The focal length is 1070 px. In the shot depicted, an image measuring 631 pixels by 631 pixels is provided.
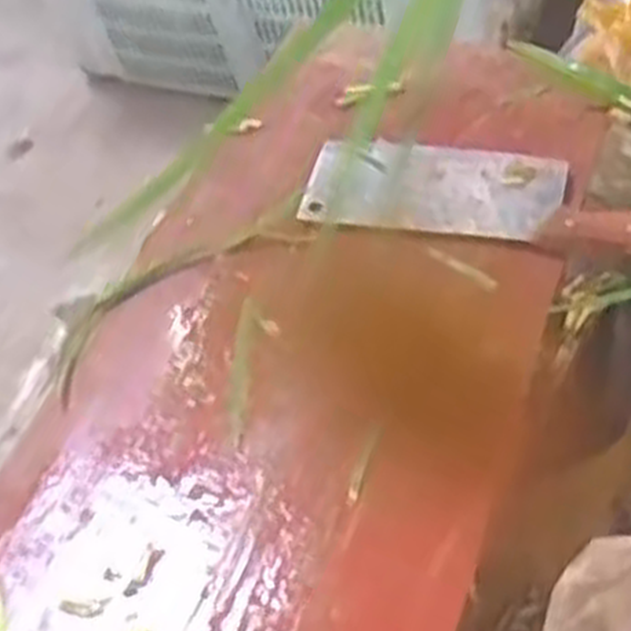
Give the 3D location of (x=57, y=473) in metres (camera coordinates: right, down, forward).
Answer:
(-0.141, 0.088, 0.629)

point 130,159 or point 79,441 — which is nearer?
point 79,441

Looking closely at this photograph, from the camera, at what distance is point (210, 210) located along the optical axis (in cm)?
74.9

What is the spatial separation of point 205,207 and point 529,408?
26.1 cm

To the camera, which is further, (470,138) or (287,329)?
(470,138)

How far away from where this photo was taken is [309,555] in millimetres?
569

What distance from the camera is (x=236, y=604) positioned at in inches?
21.93

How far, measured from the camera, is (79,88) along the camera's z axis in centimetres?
154.2

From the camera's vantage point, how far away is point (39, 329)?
122.3 centimetres

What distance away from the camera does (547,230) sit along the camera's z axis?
0.689 m

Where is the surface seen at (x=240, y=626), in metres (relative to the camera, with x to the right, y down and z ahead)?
(-0.036, 0.154, 0.547)

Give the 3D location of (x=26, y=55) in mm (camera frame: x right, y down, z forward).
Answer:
(-397, -364, 1593)

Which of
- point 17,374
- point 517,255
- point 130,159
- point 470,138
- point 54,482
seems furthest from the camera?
point 130,159

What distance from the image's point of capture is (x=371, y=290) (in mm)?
684

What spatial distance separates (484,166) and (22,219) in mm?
797

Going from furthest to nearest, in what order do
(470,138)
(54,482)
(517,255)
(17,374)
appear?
(17,374) > (470,138) > (517,255) > (54,482)

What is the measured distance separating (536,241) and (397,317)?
4.20 inches

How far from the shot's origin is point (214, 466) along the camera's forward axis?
61.3 cm

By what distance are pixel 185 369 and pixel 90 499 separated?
3.77 inches

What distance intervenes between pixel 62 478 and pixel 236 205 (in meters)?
0.220

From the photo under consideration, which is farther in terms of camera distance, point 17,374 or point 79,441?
point 17,374

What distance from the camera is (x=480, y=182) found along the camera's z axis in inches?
28.56

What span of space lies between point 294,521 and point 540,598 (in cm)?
20.6
